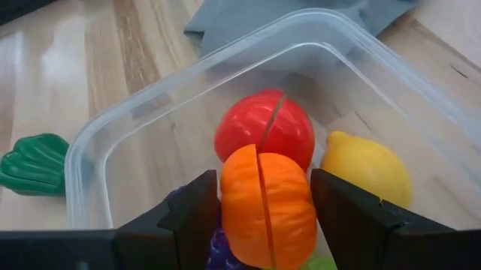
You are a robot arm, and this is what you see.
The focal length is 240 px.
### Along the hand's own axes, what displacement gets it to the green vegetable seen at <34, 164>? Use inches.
6.3 in left / 1.0 in down / 2.4 in forward

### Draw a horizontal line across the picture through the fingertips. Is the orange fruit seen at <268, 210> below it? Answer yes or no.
Yes

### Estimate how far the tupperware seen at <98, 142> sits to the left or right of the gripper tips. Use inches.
3.5 in left

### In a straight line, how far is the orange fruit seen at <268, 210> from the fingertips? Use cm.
2.3 cm

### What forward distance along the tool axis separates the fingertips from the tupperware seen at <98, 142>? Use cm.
2.7 cm

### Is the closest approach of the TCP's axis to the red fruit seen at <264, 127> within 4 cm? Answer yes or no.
Yes

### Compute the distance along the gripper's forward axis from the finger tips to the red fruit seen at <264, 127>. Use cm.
2.5 cm

